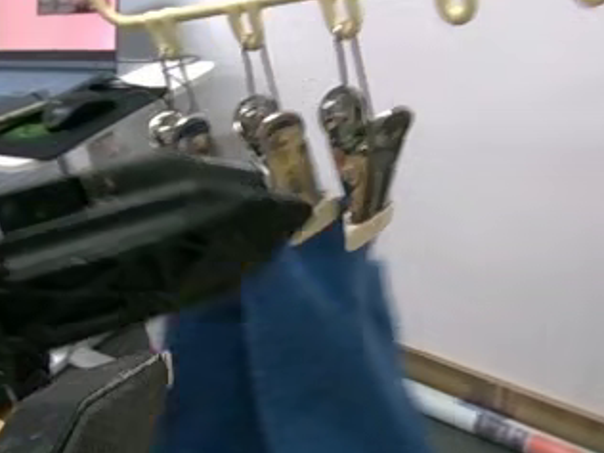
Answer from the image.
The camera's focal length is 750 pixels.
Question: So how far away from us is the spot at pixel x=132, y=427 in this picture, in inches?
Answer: 3.5in.

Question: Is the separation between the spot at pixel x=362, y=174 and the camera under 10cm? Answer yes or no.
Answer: No.

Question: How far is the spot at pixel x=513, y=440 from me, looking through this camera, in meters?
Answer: The spot at pixel x=513, y=440 sits about 1.200m away.

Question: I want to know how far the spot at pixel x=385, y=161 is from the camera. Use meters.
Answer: I'd estimate 0.237m.

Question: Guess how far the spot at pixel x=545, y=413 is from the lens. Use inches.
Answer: Roughly 46.6in from the viewpoint.

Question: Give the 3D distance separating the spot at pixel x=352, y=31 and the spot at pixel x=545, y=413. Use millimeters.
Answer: Just about 1104mm.

